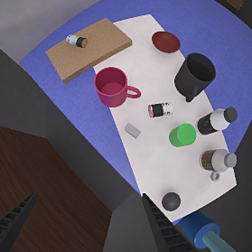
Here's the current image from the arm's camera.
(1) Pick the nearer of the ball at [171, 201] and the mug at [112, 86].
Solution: The ball
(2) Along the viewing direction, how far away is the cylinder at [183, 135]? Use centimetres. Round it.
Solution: Around 33 cm
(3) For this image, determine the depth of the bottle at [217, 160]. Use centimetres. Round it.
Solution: Around 30 cm
